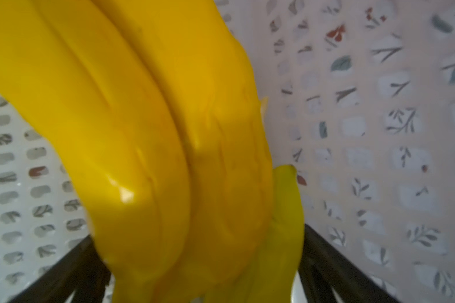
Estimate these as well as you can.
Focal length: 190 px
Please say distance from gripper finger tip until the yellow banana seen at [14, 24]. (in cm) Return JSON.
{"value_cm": 10.1}
